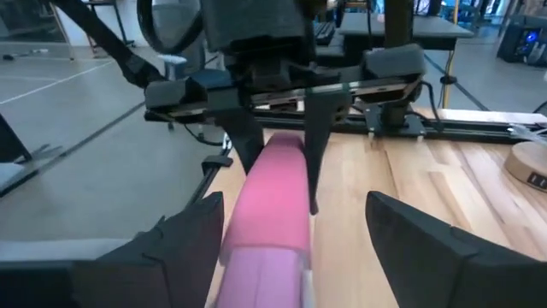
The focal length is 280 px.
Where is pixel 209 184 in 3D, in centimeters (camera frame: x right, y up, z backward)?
(-11.4, -5.4, -52.0)

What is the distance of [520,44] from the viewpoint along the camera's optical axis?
3.946m

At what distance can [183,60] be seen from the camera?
218.9cm

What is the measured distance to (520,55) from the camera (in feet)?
13.121

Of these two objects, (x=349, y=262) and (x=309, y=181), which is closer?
(x=309, y=181)

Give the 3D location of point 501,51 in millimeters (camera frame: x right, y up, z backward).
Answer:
(3515, 1583, -4196)

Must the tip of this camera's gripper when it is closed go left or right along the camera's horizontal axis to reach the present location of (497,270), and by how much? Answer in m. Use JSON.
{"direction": "right", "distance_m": 0.033}

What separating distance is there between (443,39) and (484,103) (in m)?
2.462

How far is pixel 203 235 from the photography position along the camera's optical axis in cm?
8.0

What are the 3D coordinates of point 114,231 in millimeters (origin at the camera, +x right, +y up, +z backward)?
(-909, -439, -1599)

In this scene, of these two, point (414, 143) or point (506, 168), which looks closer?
point (506, 168)

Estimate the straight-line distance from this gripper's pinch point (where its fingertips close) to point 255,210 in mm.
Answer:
18

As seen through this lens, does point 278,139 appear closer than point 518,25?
Yes

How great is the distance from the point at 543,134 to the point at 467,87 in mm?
3332

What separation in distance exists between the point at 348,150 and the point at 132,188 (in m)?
1.766

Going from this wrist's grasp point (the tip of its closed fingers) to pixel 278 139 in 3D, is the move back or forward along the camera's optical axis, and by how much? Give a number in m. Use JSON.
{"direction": "forward", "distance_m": 0.088}

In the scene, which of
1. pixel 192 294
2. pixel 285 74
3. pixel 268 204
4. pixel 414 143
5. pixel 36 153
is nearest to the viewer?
pixel 192 294

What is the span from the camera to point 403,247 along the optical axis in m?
0.081

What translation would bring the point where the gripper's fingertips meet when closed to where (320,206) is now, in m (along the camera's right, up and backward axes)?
(0.072, -0.066, -0.352)

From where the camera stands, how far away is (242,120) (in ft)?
0.609

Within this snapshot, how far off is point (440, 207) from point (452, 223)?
3.6 centimetres

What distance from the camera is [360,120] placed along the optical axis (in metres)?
0.690

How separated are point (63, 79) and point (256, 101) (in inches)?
201.69

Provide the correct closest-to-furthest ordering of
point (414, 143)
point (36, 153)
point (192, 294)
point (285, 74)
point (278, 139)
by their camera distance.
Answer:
point (192, 294)
point (285, 74)
point (278, 139)
point (414, 143)
point (36, 153)

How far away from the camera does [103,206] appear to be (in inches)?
70.43

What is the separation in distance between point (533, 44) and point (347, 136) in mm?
4959

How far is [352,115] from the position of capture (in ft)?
2.334
